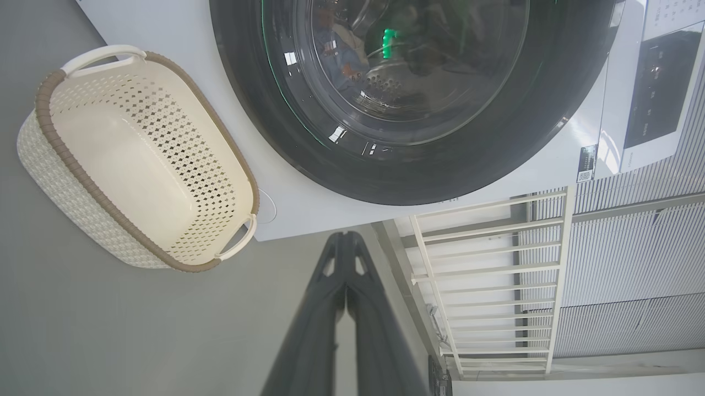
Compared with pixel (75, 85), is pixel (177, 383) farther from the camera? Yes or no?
Yes
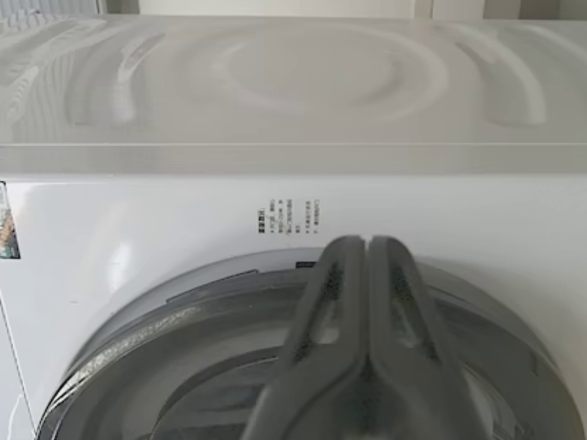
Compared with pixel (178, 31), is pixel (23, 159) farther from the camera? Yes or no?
No
